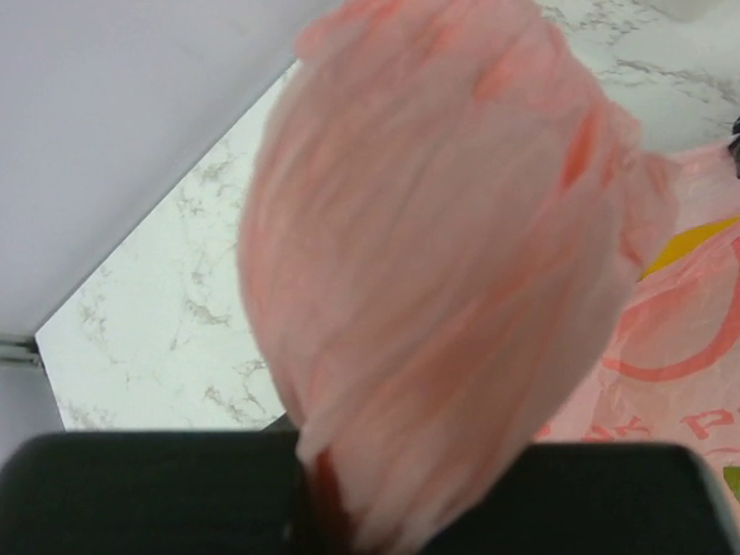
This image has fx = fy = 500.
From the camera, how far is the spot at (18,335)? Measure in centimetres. 63.4 centimetres
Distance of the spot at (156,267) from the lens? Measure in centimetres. 55.6 centimetres
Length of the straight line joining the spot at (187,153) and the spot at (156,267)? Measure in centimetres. 13.4 centimetres
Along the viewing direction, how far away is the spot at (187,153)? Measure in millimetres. 568 millimetres
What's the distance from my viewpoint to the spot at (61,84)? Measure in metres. 0.443 metres
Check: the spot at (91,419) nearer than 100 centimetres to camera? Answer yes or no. yes
